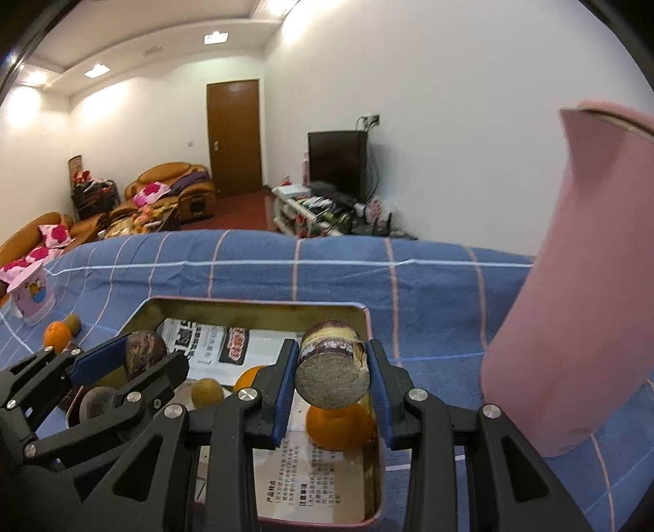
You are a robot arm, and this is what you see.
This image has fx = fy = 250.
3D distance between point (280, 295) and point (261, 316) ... 3.1 centimetres
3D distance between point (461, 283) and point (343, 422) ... 16.6 centimetres
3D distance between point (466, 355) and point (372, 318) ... 9.3 centimetres
